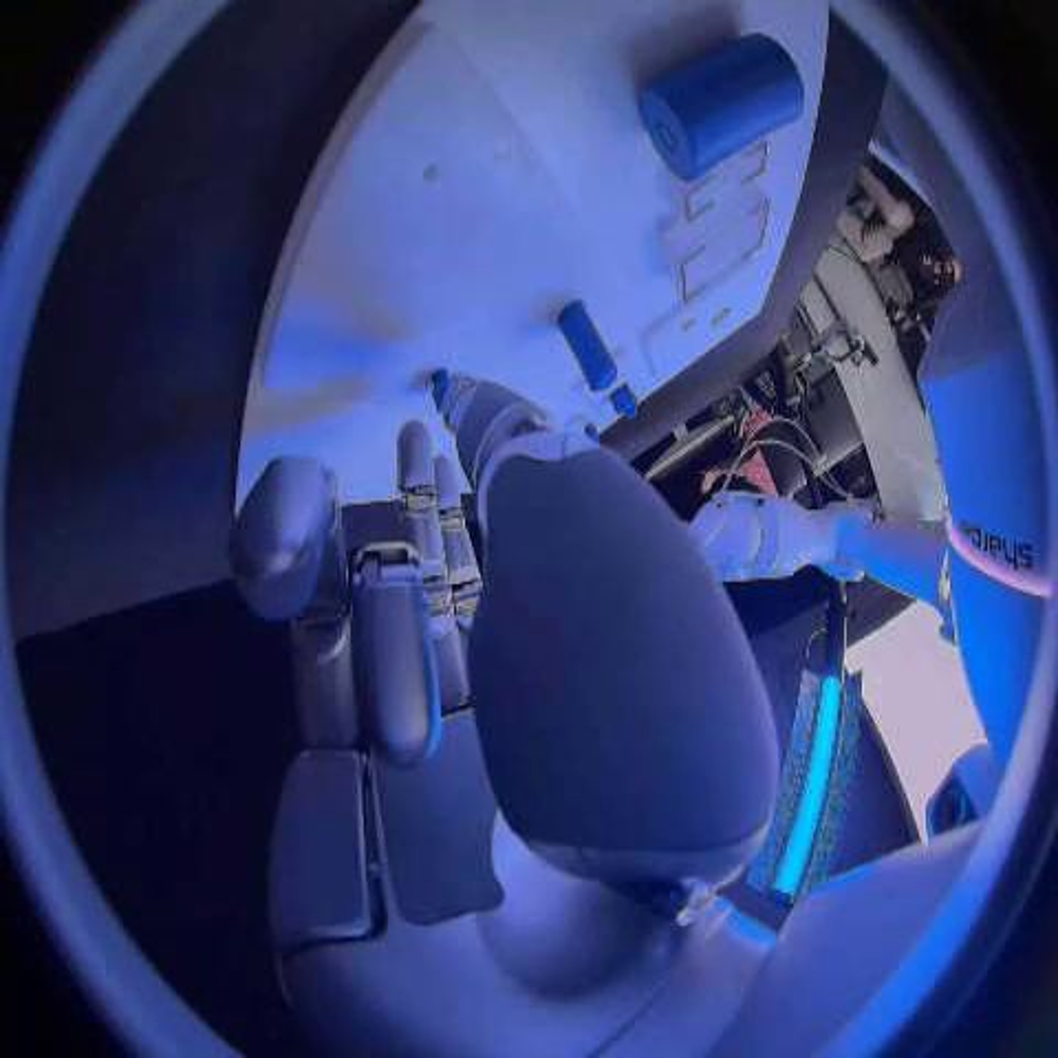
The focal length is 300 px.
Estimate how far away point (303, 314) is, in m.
0.08
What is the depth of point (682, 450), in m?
1.56
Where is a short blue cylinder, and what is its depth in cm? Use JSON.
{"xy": [574, 320], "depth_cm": 13.6}
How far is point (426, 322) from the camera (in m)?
0.11
